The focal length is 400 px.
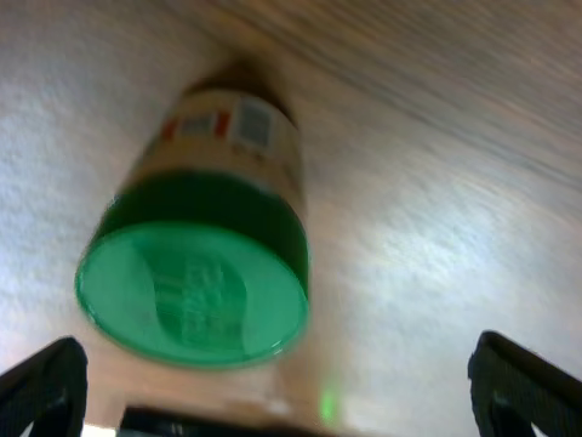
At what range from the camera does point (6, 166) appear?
18.5 centimetres

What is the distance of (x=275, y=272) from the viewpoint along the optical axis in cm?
10.4

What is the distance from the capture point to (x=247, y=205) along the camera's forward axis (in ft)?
0.346

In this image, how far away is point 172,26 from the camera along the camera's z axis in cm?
14.3

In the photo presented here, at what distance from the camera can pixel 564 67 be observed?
14.7cm

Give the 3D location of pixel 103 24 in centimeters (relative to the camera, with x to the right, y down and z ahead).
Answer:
(-6.8, -7.0, 14.3)

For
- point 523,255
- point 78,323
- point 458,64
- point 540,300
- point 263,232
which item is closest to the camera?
point 263,232

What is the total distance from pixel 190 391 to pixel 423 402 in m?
0.193

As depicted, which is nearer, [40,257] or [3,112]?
[3,112]

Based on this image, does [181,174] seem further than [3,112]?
No

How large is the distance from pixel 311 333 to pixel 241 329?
0.155 meters

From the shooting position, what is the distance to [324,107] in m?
0.161

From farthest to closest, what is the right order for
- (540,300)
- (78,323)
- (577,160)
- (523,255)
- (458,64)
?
(78,323) → (540,300) → (523,255) → (577,160) → (458,64)

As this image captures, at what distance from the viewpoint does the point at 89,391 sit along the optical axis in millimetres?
327

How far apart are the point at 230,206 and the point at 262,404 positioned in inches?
11.16

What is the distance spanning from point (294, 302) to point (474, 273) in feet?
0.503

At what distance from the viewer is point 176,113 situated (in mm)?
147

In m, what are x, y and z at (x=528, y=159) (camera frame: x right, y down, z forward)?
(0.107, -0.026, 0.174)

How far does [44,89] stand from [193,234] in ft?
0.375

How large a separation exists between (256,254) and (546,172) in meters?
0.151

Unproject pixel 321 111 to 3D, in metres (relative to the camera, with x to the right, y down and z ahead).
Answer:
(0.013, -0.044, 0.162)

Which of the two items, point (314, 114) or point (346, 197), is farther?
point (346, 197)

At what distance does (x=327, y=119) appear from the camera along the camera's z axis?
165 millimetres
